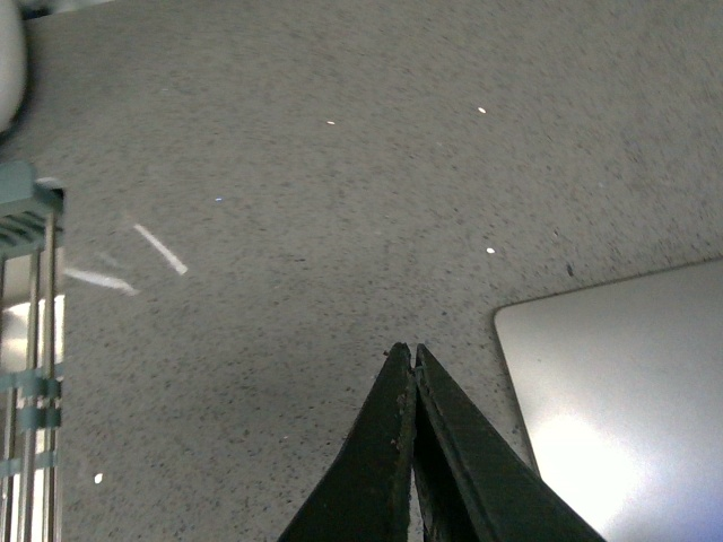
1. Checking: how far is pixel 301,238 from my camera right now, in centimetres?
The distance between the lens and pixel 301,238 is 32 centimetres.
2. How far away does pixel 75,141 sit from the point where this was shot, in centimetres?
Pixel 75,141 lies at roughly 37 centimetres from the camera.
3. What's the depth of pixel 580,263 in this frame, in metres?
Pixel 580,263 has a depth from the camera of 0.30 metres.
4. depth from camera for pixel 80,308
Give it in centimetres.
From the viewpoint of this photo, pixel 80,308 is 32 centimetres away.
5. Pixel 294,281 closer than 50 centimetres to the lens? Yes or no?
yes
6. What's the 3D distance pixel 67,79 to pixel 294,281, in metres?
Going straight from pixel 67,79 to pixel 294,281 covers 0.29 metres.
